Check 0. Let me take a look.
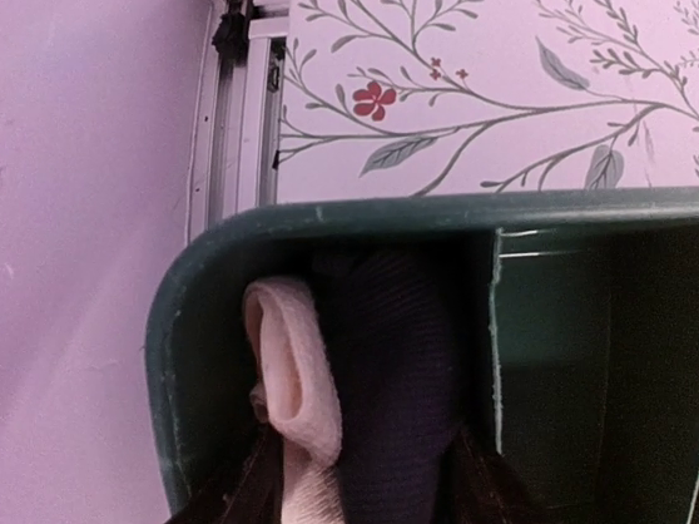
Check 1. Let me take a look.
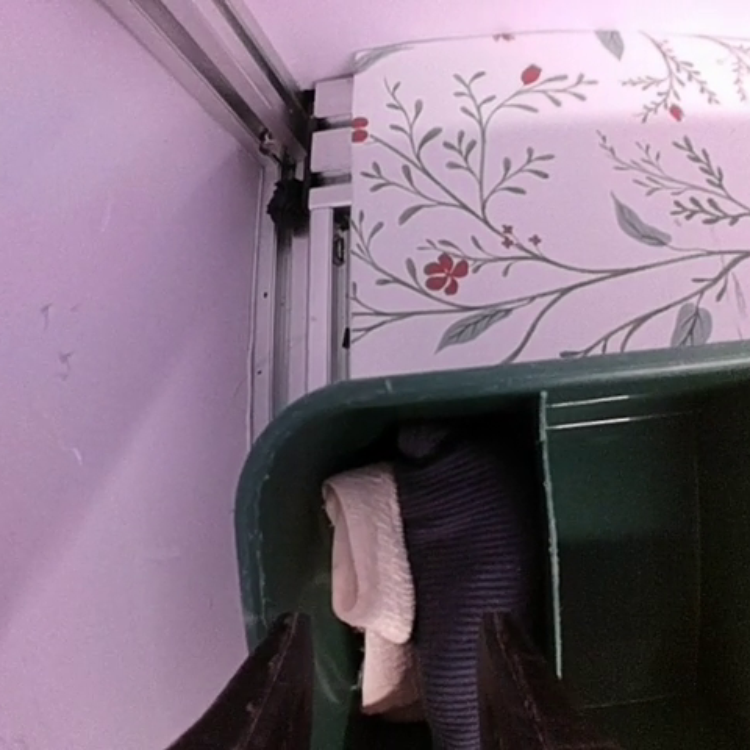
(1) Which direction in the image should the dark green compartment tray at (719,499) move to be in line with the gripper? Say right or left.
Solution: left
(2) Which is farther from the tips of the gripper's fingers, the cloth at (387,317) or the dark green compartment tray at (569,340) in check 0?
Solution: the dark green compartment tray
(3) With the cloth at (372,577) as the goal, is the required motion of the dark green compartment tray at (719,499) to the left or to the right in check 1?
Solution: left
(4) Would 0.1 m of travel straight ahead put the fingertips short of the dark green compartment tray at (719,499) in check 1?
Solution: no
